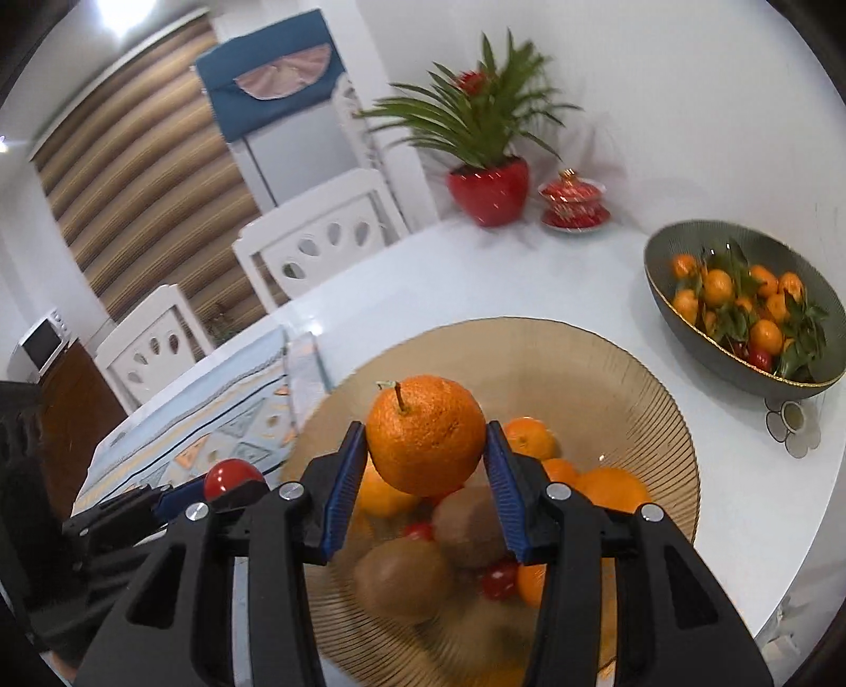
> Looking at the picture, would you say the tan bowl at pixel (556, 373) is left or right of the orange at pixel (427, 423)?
right
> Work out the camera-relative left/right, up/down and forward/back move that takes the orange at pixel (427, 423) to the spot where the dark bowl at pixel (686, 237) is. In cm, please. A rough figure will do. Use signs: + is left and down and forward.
-31, -16, +17
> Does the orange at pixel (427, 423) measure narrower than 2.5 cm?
No.
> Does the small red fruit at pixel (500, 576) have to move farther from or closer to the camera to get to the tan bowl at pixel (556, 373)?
farther
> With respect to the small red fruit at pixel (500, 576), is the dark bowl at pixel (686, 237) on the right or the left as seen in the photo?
right
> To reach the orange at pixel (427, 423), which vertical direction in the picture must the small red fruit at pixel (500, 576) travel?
up
